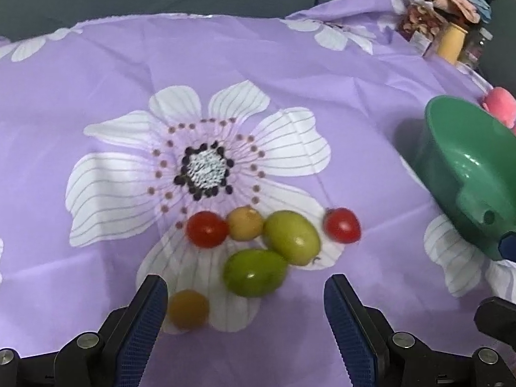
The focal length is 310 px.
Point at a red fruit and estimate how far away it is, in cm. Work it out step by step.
Position in the image: (341, 225)
Edge pixels: (341, 208), (341, 243)
Size in the image = 243 - 208 = 35 px
Physical size ~ 2.8 cm
Distance from the camera = focal length * physical size / size in the image = 310 * 2.8 / 35 = 24.8 cm
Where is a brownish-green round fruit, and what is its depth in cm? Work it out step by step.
Position in the image: (291, 234)
Edge pixels: (267, 218), (316, 255)
Size in the image = sqrt((316 - 267)**2 + (255 - 218)**2) = 61 px
Physical size ~ 4.3 cm
Distance from the camera = focal length * physical size / size in the image = 310 * 4.3 / 61 = 21.9 cm
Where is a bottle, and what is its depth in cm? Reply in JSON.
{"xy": [469, 55], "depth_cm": 61.9}
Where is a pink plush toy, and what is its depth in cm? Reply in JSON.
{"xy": [500, 103], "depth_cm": 48.1}
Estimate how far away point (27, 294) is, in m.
0.161
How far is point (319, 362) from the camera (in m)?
0.177
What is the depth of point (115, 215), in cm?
19.8
